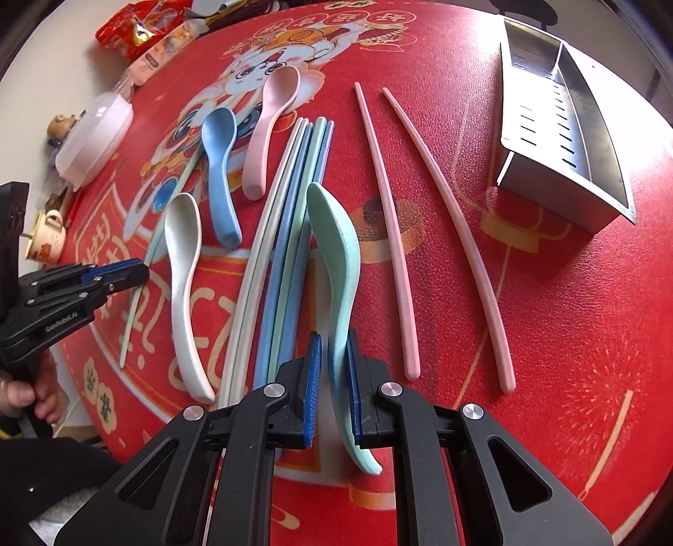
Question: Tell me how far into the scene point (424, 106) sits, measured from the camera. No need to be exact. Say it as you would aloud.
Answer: sixteen centimetres

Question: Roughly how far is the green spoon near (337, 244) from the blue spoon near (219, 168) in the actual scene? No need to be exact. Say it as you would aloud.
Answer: twelve centimetres

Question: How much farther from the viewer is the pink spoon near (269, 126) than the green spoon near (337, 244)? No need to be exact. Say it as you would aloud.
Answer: five centimetres

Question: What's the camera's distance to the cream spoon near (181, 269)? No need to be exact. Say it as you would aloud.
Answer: fifteen centimetres

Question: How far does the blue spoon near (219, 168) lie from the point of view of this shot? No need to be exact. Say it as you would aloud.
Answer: sixteen centimetres

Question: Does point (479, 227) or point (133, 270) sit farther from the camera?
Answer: point (133, 270)

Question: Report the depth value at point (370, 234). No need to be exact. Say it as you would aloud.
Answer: fourteen centimetres

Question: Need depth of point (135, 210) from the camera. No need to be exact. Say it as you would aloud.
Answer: twenty-two centimetres

